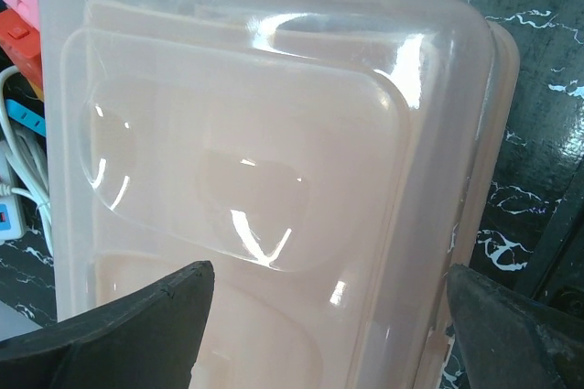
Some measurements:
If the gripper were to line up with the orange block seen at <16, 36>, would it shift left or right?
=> Going by the photo, left.
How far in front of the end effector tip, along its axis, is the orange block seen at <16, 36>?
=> About 0.260 m along the axis.
